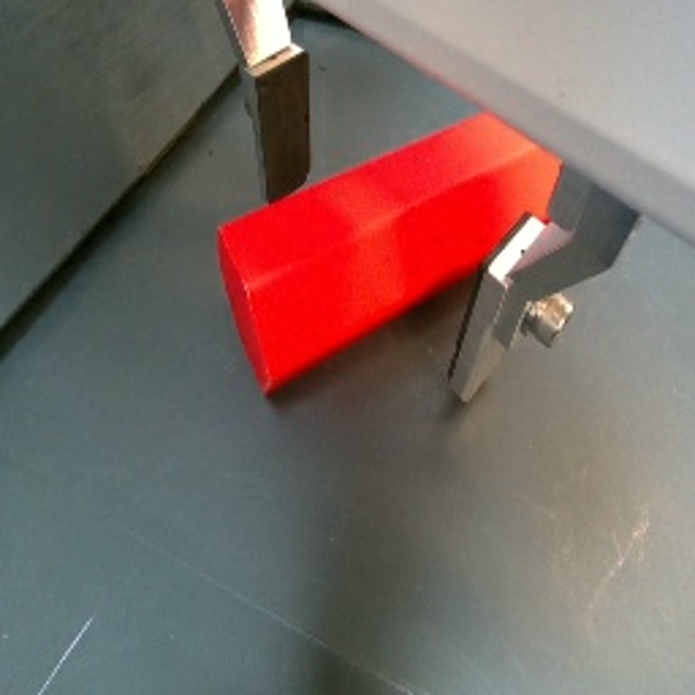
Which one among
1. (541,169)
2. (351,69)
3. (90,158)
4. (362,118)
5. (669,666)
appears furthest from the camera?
(351,69)

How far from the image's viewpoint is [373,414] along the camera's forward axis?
0.132 m

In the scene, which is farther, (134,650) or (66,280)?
(66,280)

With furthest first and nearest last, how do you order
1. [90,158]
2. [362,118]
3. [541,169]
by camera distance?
[362,118] → [90,158] → [541,169]

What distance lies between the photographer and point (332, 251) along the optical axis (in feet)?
0.377

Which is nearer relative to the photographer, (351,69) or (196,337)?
(196,337)

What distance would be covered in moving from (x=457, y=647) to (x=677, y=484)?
7.7 cm

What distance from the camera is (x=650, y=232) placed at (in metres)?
0.177

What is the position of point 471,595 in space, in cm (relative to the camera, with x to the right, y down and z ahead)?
(3.3, 4.7, 10.7)

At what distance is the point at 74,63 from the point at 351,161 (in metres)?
0.116

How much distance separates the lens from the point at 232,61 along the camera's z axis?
0.223 meters

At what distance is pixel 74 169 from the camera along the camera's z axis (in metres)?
0.159

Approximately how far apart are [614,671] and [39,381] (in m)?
0.174

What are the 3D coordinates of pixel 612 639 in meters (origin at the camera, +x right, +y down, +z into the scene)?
(0.066, 0.053, 0.102)

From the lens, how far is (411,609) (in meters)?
0.105

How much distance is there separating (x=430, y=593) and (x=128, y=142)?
0.172 meters

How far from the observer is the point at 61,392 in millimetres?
135

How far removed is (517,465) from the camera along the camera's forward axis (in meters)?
0.125

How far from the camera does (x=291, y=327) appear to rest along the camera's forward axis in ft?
0.378

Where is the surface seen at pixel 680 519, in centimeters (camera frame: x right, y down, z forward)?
(9.5, 3.5, 11.7)

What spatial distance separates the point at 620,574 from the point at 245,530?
0.099 metres

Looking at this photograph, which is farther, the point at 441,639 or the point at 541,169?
the point at 541,169

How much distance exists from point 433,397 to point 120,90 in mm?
158
